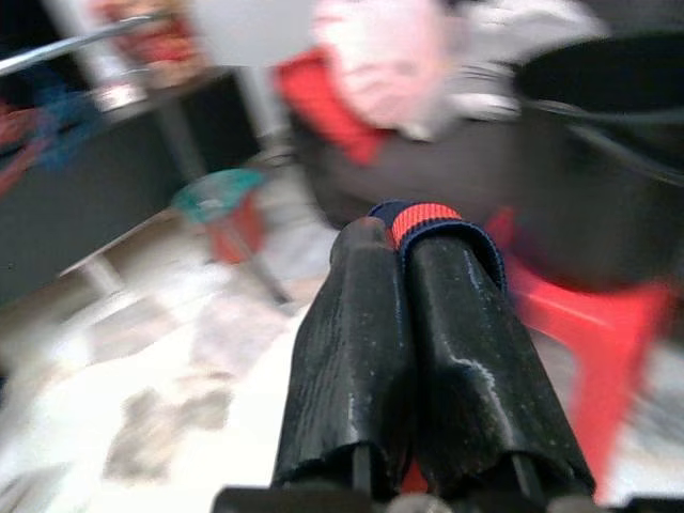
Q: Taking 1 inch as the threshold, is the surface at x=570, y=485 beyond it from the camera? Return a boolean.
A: True
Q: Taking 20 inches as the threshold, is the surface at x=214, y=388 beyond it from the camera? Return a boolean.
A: True
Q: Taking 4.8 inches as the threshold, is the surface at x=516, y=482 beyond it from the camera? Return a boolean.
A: False
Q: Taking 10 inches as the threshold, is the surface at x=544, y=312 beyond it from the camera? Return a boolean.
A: True
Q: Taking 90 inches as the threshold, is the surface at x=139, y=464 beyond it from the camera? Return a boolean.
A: False
